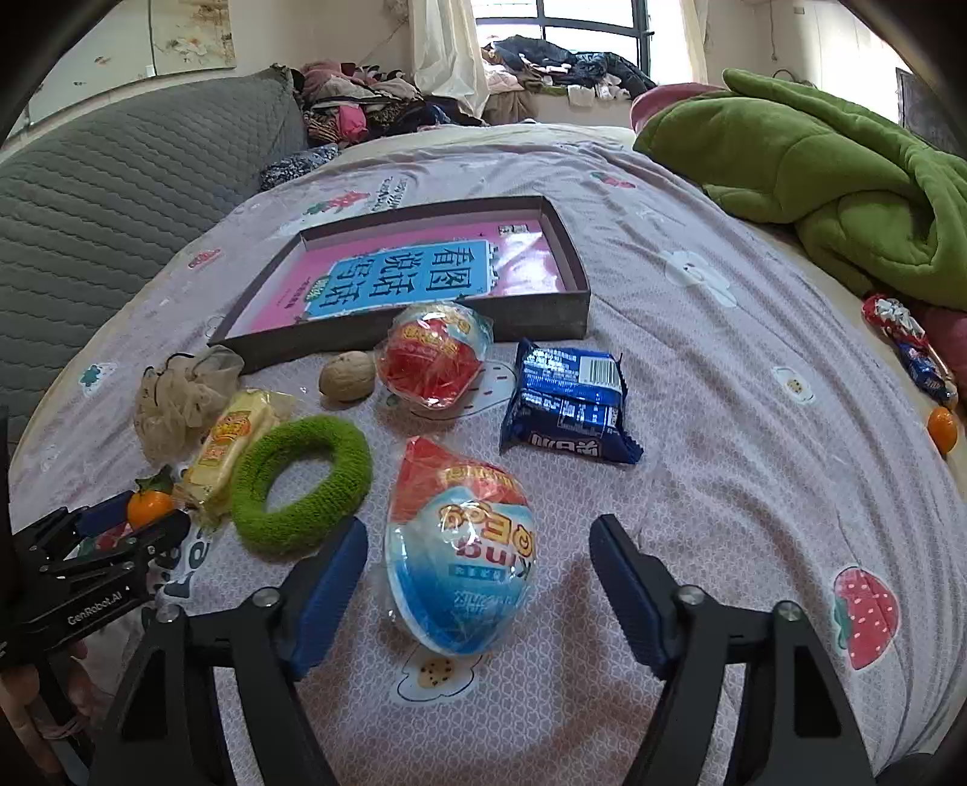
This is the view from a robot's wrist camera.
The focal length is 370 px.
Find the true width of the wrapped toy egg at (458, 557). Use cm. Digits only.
4.5
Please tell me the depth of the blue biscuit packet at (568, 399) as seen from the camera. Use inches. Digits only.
6.7
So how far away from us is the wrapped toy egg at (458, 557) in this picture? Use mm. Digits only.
97
